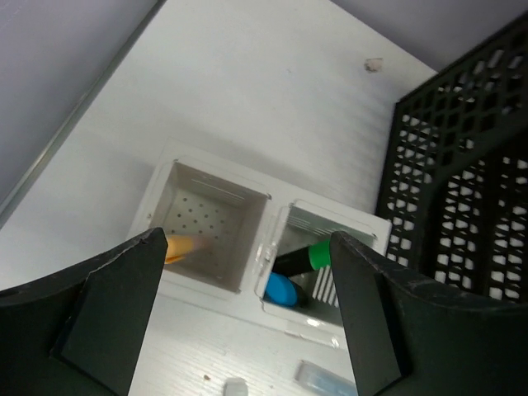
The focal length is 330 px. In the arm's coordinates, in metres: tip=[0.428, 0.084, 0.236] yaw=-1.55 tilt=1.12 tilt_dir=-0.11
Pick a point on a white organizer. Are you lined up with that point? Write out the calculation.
White organizer: at (257, 218)
Where the gripper would land if it went straight down: (205, 257)
Error right in the picture ≈ 0.030 m
Error up in the picture ≈ 0.025 m
Picture right, in the arm's axes = (cos(yaw), sin(yaw)) = (cos(-1.55), sin(-1.55)) = (0.021, -1.000)
Picture up, in the arm's axes = (-sin(yaw), cos(yaw)) = (1.000, 0.021)
Move = error right × picture right + error up × picture up = 0.030 × (0.021, -1.000) + 0.025 × (1.000, 0.021) = (0.026, -0.029) m
Target = tip + move = (0.428, 0.084) + (0.026, -0.029) = (0.454, 0.055) m
Distance to move = √(0.026² + (-0.029)²) = 0.039 m
Lined up (within 0.02 m)? 0.039 ≥ 0.02, so no
